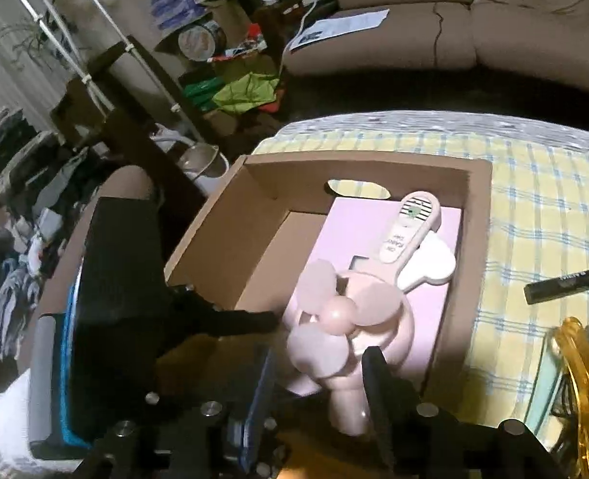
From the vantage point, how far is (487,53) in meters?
0.547

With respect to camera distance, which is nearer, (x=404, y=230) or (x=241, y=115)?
(x=404, y=230)

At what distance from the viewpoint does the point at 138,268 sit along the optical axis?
8.6 centimetres

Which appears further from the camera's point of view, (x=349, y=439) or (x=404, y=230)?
(x=404, y=230)

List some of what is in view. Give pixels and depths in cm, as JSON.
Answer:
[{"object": "table", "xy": [541, 186], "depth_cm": 23.1}]

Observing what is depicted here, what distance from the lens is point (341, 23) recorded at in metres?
0.816

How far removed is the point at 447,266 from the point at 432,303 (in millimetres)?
27

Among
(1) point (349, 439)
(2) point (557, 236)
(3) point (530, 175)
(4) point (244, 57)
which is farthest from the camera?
(4) point (244, 57)

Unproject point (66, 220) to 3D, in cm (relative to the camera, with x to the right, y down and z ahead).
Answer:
(-64.3, -7.7, 66.0)

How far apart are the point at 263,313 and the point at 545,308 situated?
0.753ft

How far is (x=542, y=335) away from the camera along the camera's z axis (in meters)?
0.163

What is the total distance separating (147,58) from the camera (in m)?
0.890

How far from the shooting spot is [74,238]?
64.7cm

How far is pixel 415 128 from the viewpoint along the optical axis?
35.7 cm

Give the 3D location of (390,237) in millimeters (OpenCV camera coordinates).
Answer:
(67, -2, 204)

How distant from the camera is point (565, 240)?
0.628 feet

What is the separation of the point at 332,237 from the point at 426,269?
88 millimetres

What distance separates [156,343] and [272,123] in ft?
4.268
